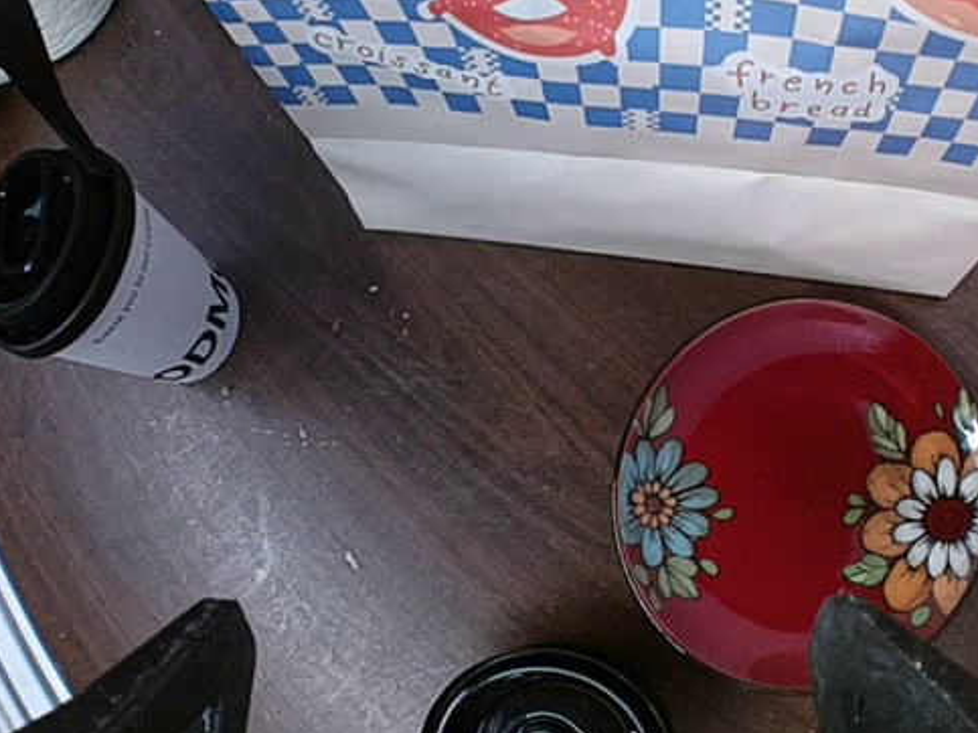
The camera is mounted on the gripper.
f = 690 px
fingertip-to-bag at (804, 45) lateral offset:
7.3cm to the right
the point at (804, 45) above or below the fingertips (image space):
above
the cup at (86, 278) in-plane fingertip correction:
16.0cm to the left, then 0.3cm up
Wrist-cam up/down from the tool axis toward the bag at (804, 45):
up
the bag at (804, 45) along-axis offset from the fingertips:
11.3cm
